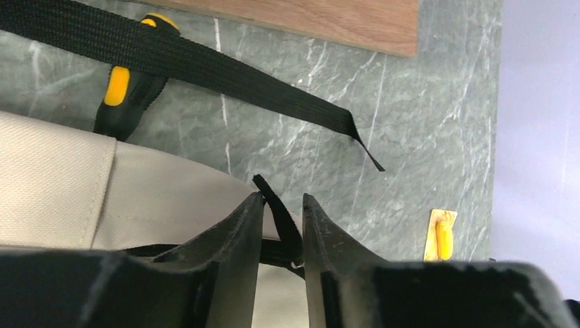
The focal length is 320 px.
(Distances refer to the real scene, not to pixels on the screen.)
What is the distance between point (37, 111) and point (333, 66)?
0.780 feet

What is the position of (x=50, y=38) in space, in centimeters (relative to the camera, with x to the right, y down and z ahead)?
(-12.1, -6.4, 15.9)

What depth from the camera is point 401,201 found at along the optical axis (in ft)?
1.359

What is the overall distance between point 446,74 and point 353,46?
0.214m

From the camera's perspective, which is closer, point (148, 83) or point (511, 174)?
point (148, 83)

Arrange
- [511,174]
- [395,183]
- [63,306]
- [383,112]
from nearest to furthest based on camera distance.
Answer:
1. [63,306]
2. [383,112]
3. [395,183]
4. [511,174]

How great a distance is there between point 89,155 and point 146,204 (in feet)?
0.105

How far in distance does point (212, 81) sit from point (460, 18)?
446 millimetres

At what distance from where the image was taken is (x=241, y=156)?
0.255m

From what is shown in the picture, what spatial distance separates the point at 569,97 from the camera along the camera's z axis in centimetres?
54.0

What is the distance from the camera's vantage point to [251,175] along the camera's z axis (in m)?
0.262

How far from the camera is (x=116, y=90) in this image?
0.575 ft

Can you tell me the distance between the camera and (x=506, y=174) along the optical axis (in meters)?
0.632

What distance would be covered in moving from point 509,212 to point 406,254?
35.5cm

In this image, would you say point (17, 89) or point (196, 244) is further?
point (17, 89)

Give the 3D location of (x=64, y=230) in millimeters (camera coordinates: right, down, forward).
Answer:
(-91, 27, 128)

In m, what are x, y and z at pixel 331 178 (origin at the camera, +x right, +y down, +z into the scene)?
(0.044, 0.015, 0.325)

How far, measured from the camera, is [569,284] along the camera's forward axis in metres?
0.580

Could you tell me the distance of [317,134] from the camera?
306 millimetres

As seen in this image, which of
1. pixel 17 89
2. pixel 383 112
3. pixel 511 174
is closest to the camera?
pixel 17 89

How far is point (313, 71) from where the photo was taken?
295 mm

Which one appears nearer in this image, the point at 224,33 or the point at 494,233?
the point at 224,33

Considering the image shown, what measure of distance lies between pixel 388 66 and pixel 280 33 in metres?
0.161
